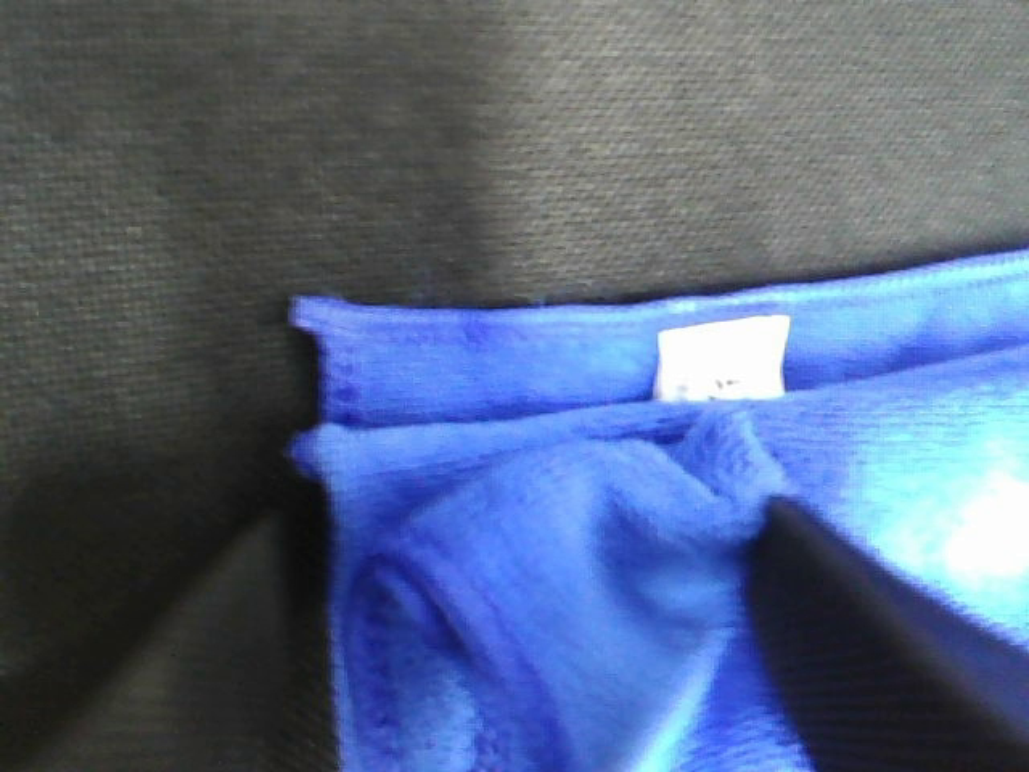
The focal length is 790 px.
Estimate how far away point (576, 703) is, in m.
0.099
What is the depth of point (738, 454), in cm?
11.9
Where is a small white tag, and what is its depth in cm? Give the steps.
Pixel: (724, 359)
Endpoints: (720, 322), (723, 399)
Span in the image = √((723 - 720)² + (399 - 322)²) = 77 px
True span ≈ 1.3 cm
Depth = focal length · true span / span in the image = 790 · 1.3 / 77 = 13.3 cm
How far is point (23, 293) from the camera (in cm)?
10.0
